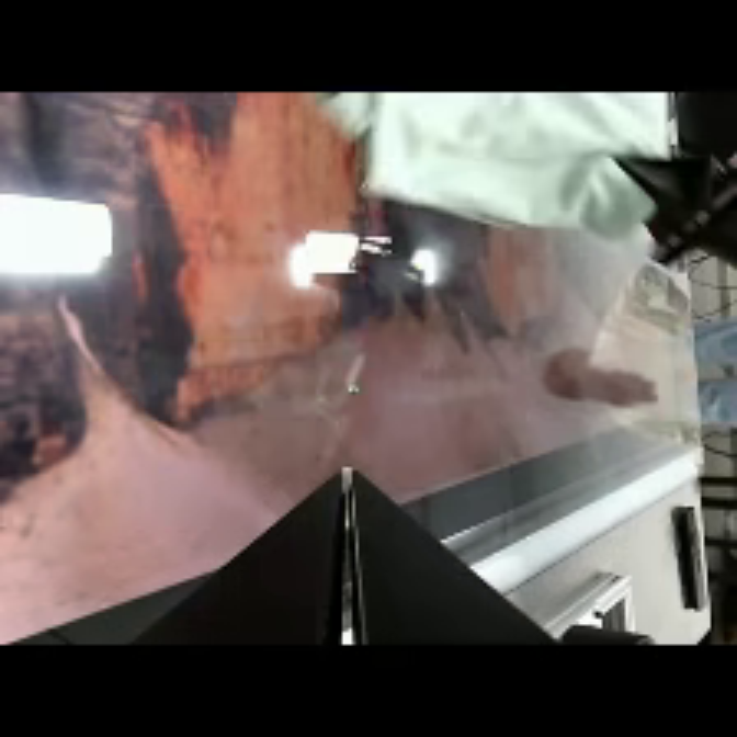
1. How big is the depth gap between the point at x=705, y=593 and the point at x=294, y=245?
24.9 in
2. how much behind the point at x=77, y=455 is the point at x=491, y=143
10.1 in
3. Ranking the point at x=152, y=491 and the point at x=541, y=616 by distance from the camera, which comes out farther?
the point at x=541, y=616
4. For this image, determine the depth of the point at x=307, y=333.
21.0 in
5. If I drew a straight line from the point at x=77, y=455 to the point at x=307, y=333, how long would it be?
7.4 in
